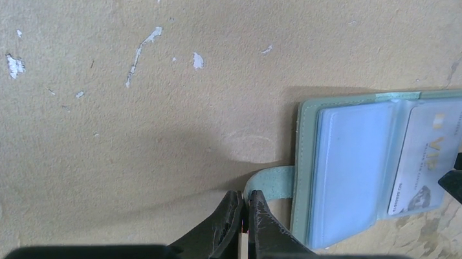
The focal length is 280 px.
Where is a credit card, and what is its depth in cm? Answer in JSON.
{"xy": [439, 117], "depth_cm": 19.5}
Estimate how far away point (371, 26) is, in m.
0.164
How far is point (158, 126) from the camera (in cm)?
13.6
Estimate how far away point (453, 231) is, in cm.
28.6
